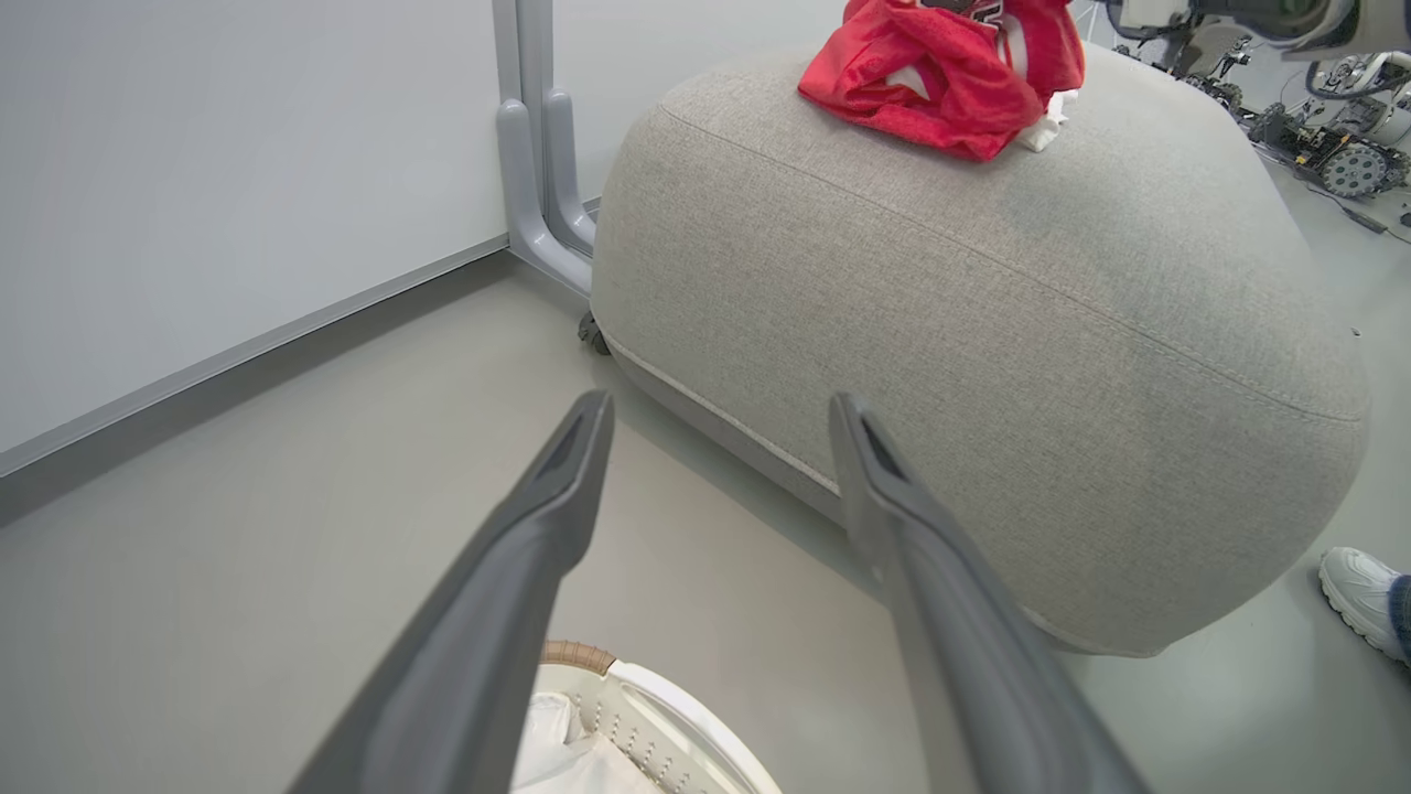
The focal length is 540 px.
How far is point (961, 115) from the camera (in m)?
0.337
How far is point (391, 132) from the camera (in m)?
0.504
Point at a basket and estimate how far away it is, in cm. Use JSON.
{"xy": [639, 709], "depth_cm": 28.6}
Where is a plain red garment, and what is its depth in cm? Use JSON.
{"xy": [898, 34], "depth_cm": 33.6}
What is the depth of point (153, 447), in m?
0.469
